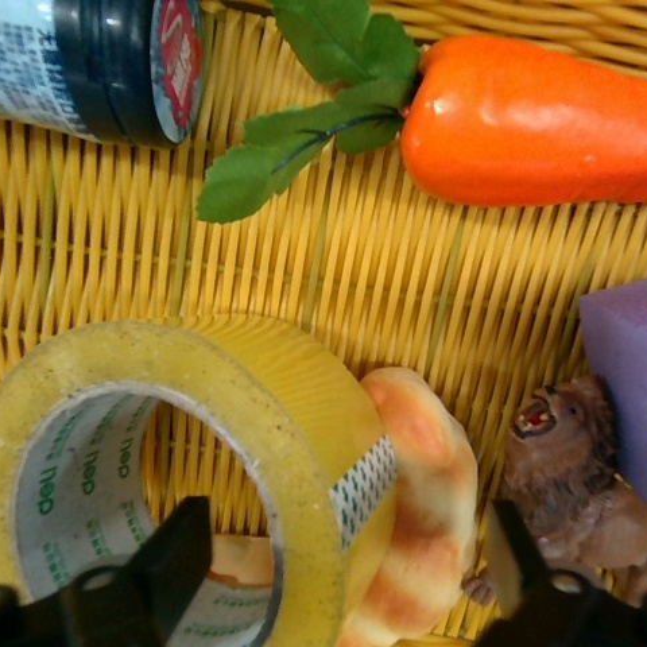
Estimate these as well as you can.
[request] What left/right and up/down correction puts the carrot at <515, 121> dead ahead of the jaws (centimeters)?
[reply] Right by 4 cm; up by 11 cm
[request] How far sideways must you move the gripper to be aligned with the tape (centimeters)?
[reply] Left by 9 cm
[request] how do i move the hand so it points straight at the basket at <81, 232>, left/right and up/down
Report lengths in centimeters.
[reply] Left by 9 cm; up by 9 cm
